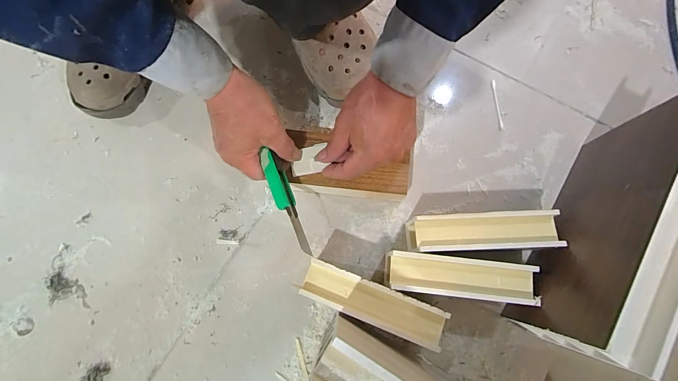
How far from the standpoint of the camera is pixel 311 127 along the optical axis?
0.46m

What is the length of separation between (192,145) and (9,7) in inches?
10.26

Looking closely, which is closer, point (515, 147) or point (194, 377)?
point (194, 377)

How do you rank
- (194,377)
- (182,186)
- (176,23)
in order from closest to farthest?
(176,23)
(194,377)
(182,186)

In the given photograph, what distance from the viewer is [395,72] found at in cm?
30.3

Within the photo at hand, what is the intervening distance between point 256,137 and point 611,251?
35.3cm

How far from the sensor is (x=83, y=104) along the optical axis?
0.44m

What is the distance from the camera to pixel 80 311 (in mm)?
404

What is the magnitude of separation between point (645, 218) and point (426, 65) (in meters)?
0.23

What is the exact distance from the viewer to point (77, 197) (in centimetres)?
43.7

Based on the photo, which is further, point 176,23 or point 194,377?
point 194,377

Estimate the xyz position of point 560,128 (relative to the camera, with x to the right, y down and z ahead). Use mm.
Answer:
(312, -88, 452)

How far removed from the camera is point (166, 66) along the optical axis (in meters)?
0.27

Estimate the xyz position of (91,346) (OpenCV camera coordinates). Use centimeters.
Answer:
(-30.5, 19.2, 39.5)

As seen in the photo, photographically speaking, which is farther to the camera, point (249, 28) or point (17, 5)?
point (249, 28)

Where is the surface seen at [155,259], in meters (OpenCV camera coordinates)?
(-0.240, 0.090, 0.420)

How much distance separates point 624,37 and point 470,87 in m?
0.25

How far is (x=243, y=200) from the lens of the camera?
0.44 m

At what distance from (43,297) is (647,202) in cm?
66.7

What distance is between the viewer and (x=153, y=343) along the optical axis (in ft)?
1.30

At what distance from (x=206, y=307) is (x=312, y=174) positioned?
0.21m

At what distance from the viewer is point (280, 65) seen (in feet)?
1.58

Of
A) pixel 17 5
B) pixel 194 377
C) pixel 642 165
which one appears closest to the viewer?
pixel 17 5
